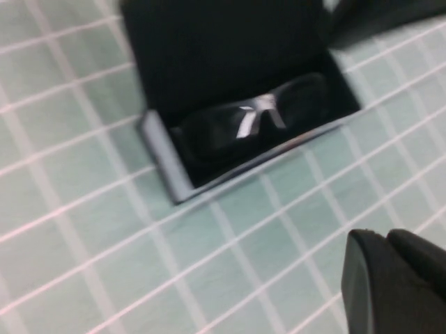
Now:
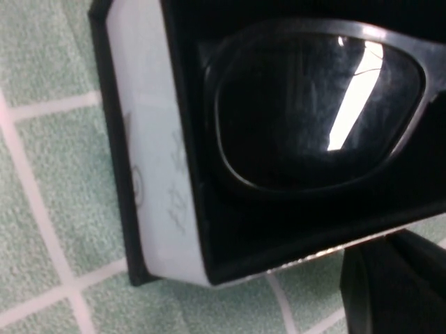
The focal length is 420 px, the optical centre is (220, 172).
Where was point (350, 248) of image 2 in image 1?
on the gripper
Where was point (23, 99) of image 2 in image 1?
[136, 169]
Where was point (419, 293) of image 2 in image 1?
on the gripper
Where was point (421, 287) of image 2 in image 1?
on the gripper
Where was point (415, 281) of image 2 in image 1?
on the gripper
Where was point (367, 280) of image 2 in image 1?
on the gripper
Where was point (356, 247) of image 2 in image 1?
on the gripper
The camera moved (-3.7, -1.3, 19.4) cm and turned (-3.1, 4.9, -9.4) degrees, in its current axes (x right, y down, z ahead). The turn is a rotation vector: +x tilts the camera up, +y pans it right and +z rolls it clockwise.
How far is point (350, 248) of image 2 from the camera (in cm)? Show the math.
Same point in image 1: it moves with the camera, so can't triangulate
Depth ≈ 10.6 cm
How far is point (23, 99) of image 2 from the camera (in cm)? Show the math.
Same point in image 1: (136, 169)
Lens distortion: small
With the camera's turn undone = (136, 169) rotated by (3.1, -4.9, 9.4) degrees = (101, 129)
Disparity in x = 101 - 23 = 78 px
Pixels from centre = 101 - 220 = -119 px
Depth = (focal length · move right - pixels from centre · move ahead) / disparity = (420 · (-3.7) - (-119) · 19.4) / 78 = (-1554 - (-2308.6)) / 78 = 754.6 / 78 = 9.7 cm
